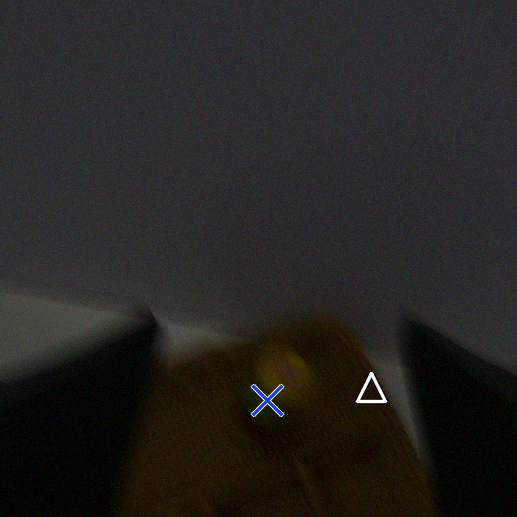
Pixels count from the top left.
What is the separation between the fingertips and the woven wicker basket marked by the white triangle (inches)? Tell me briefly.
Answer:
I'd put it at 12.3in.
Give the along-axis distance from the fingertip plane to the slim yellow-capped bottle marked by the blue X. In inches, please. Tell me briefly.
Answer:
Something like 1.5in.
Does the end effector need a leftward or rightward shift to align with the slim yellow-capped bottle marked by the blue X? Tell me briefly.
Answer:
Hmm, left.
